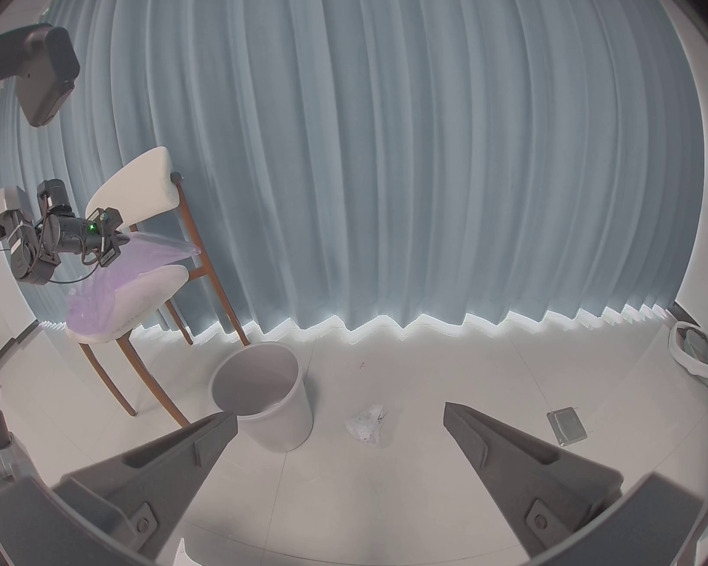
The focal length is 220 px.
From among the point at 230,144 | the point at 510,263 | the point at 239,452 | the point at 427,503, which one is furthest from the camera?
the point at 510,263

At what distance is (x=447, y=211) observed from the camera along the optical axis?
25.77 inches

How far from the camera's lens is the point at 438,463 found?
42.7 cm

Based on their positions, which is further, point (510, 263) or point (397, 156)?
point (510, 263)

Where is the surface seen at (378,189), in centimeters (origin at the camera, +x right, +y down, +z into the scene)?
(7.5, -28.4, 66.5)

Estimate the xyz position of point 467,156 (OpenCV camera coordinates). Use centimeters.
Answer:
(32.4, -36.6, 56.5)

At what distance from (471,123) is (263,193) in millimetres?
636

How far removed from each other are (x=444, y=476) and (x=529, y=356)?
55.0 cm

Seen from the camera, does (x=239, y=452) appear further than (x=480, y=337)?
No

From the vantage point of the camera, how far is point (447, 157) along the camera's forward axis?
1.892 feet

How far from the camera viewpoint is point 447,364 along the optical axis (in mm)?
694

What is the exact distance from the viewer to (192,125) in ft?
1.851

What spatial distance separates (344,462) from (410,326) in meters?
0.557

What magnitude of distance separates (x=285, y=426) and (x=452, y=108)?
90.0cm

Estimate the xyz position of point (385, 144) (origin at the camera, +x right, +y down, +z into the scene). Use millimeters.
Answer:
(92, -401, 600)

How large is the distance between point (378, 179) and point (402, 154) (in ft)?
0.326

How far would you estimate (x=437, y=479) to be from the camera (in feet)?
1.294

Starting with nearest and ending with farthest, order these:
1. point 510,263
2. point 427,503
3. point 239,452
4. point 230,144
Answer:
point 427,503 < point 239,452 < point 230,144 < point 510,263

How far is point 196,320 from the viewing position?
84.2cm

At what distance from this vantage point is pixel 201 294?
0.815m

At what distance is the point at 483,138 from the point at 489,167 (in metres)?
0.087

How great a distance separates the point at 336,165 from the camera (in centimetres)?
59.5

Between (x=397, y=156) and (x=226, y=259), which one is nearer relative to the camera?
(x=397, y=156)
